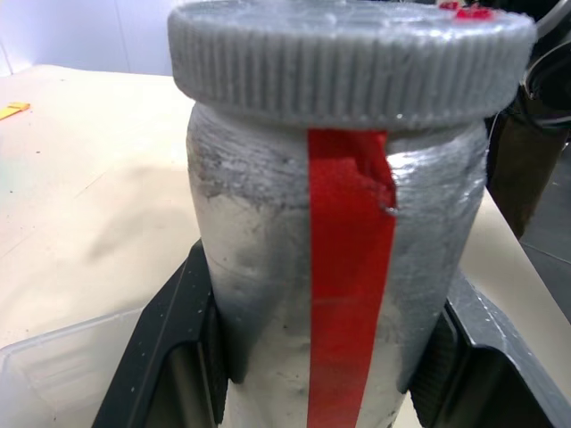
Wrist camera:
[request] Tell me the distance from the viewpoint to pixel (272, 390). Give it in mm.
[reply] 65 mm
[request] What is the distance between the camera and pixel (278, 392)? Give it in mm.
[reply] 65 mm
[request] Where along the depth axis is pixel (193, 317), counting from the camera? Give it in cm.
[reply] 6.1 cm
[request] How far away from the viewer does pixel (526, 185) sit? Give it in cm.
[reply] 85.6 cm
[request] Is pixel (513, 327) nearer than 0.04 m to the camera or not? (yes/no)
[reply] no
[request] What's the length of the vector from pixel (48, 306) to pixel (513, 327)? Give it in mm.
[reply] 255 mm
